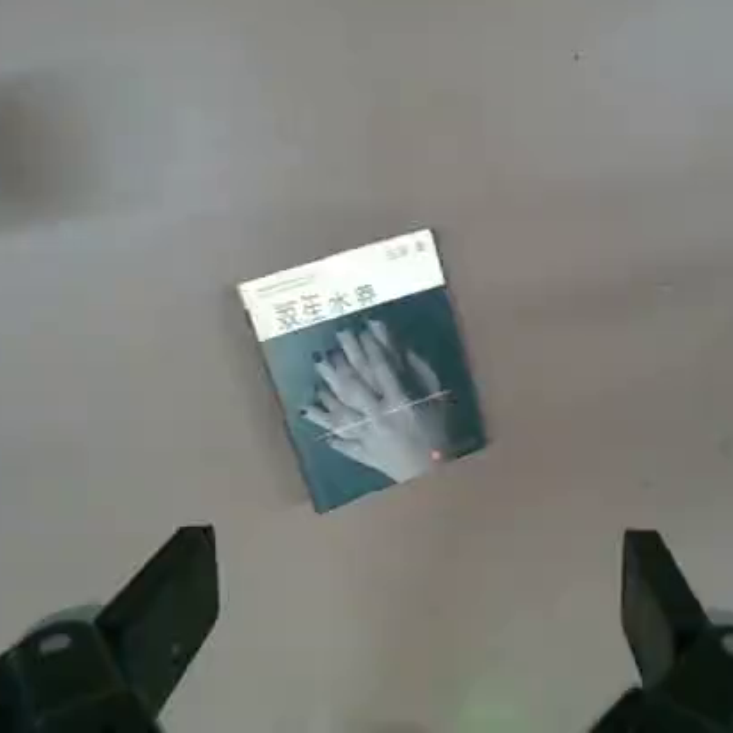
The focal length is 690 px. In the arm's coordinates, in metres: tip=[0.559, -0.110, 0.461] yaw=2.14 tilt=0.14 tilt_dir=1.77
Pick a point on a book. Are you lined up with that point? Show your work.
Book: at (356, 331)
Where the gripper would land: (392, 284)
Gap right in the image ≈ -0.031 m
Gap up in the image ≈ -0.039 m
Image right, in the arm's axes = (cos(yaw), sin(yaw)) = (cos(2.14), sin(2.14)) = (-0.539, 0.842)
Image up, in the arm's axes = (-sin(yaw), cos(yaw)) = (-0.842, -0.539)
Move = gap right × image right + gap up × image up = -0.031 × (-0.539, 0.842) + (-0.039) × (-0.842, -0.539) = (0.050, -0.005) m
New position = tip + move = (0.559, -0.110) + (0.050, -0.005) = (0.609, -0.115) m
Length of the move = √(0.050² + (-0.005)²) = 0.050 m
Lined up (within 0.02 m)? 0.050 ≥ 0.02, so no
